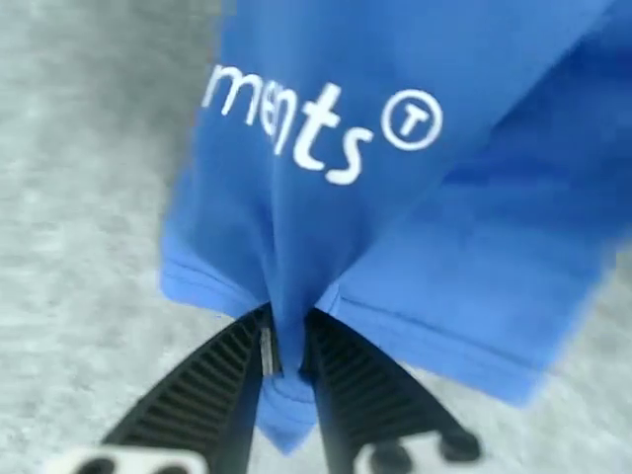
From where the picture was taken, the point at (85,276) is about 18.2 cm away.
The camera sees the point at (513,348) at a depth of 16.7 cm.
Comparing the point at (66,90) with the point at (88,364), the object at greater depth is the point at (88,364).
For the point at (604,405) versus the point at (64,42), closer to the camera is the point at (64,42).
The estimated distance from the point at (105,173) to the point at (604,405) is 22.2 cm.
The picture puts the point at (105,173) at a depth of 16.6 cm.
